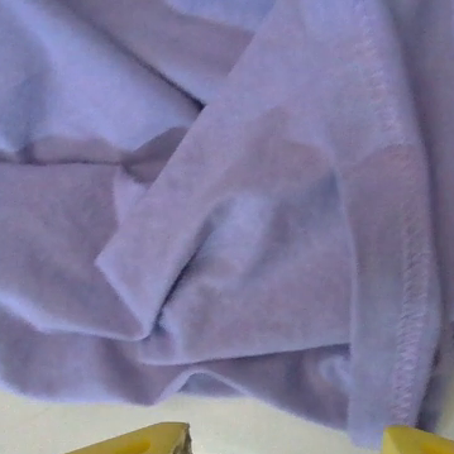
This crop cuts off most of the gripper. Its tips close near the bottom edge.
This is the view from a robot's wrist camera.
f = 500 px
**Quick one: depth of the purple cloth located at (277, 185)? In m, please. Answer in a sentence.**
Its depth is about 0.145 meters.

**how much do we translate the arm in the plane perpendicular to the gripper's axis to target the purple cloth located at (277, 185)
In m, please. Reply in plain English.**
0.003 meters left and 0.029 meters up in the end effector's frame.

